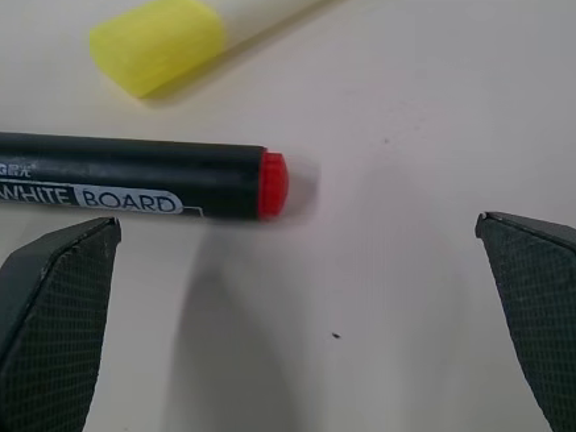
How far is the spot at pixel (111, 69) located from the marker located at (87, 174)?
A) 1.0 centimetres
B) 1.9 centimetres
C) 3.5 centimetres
C)
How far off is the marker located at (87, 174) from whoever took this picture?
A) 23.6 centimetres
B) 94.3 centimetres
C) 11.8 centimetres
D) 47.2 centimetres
C)
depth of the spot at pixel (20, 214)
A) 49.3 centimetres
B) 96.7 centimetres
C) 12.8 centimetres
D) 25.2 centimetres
C)
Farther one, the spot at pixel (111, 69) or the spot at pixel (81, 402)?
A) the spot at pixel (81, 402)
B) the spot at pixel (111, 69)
B)
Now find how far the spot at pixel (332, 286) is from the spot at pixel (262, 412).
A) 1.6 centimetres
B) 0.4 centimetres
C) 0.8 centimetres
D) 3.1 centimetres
D)
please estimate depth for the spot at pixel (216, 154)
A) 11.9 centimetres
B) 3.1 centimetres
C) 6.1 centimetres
A)
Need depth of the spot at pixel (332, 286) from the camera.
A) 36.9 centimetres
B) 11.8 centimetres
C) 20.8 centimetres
B)
